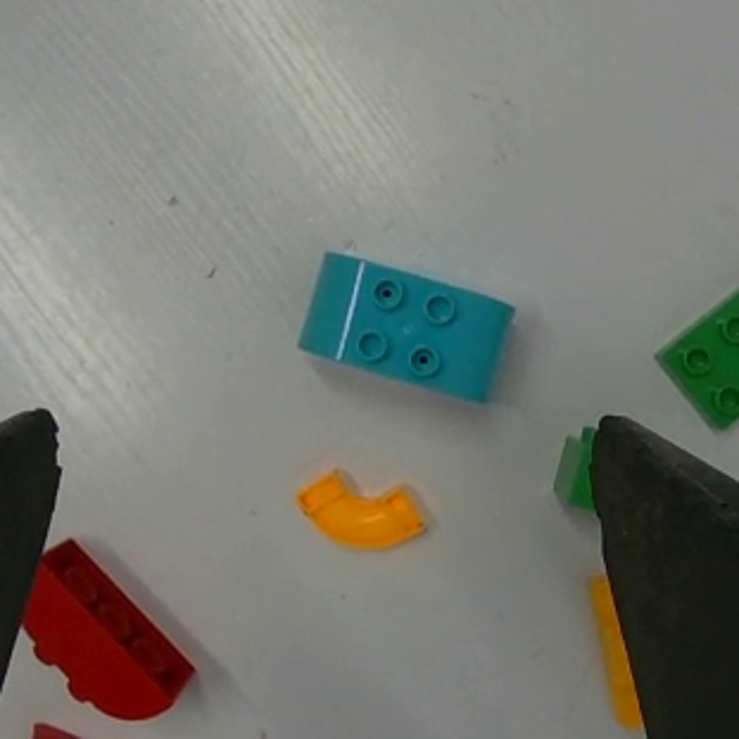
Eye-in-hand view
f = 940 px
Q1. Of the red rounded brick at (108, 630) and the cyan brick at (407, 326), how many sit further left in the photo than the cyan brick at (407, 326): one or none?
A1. One.

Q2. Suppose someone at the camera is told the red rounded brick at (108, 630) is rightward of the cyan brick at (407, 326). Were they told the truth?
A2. No.

